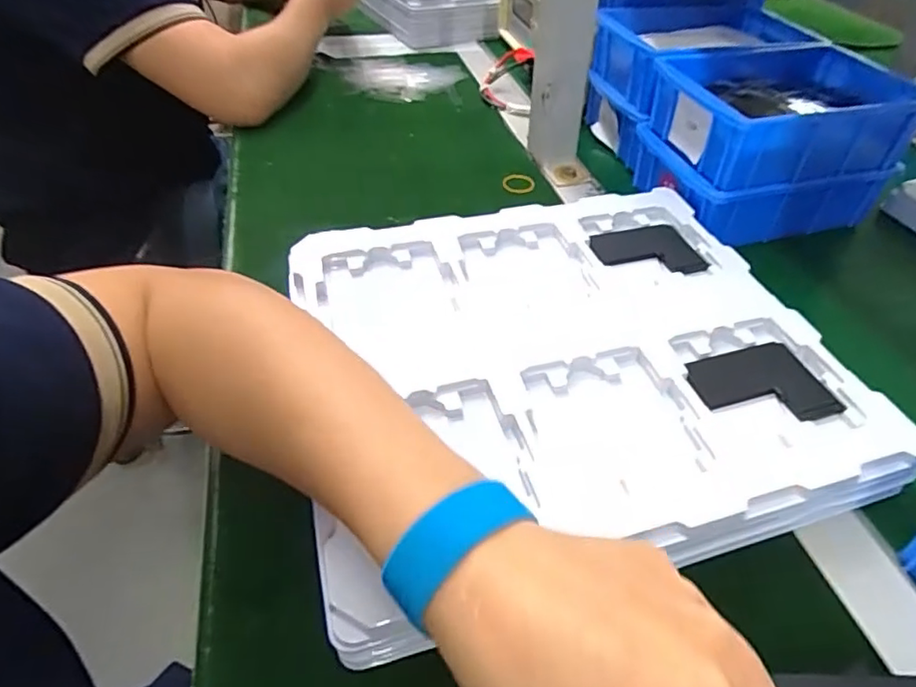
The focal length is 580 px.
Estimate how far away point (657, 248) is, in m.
0.455
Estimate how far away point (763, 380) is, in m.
0.354
